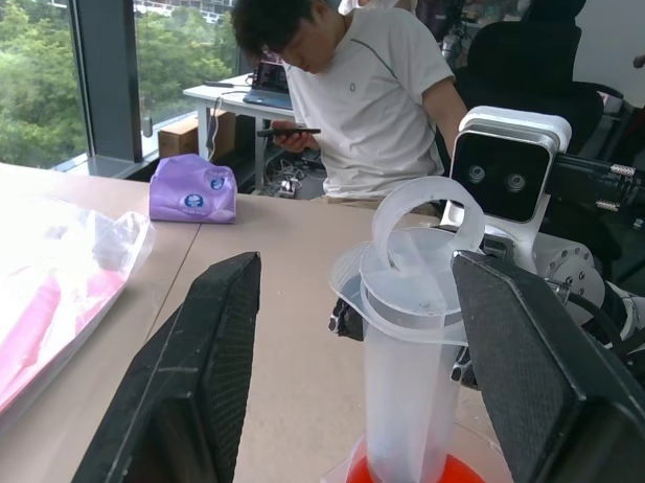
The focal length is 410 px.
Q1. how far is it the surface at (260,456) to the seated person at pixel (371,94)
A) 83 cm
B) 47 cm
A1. A

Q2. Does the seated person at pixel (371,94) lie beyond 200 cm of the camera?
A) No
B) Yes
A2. A

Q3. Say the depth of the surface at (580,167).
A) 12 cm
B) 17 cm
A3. B

